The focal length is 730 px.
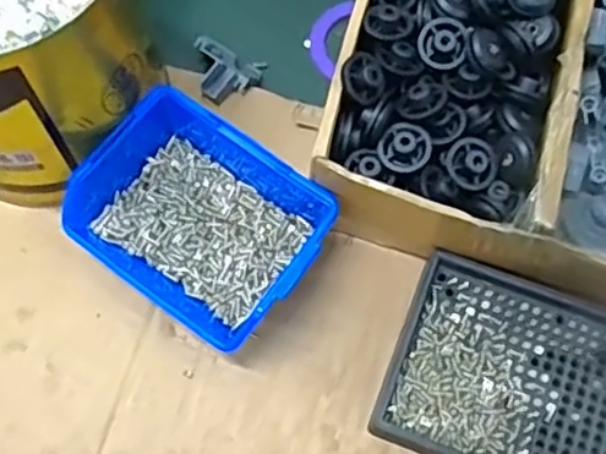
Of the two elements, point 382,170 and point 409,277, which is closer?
point 382,170

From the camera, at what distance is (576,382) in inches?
13.20

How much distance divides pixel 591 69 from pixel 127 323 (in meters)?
0.253

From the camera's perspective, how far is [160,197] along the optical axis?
369mm

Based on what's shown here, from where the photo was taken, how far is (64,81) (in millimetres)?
345

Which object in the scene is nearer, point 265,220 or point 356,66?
point 356,66

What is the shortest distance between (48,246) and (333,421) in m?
0.164

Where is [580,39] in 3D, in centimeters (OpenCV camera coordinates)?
(12.7, -8.6, 33.2)

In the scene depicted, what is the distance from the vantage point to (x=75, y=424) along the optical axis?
33.9cm

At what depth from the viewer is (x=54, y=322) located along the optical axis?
355mm

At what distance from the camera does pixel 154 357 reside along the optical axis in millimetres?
350

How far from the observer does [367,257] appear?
0.368m

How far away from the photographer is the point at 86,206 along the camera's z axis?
35.1cm

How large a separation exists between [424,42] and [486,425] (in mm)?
177

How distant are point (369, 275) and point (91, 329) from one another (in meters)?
0.137

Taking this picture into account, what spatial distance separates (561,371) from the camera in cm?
33.7

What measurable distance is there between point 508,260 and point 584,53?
102 millimetres

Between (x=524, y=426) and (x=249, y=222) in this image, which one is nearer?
(x=524, y=426)

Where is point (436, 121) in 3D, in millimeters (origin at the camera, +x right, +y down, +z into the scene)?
(61, -48, 333)

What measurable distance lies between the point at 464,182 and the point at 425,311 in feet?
0.210

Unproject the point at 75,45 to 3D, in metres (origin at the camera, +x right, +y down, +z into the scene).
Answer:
(-0.106, -0.085, 0.344)
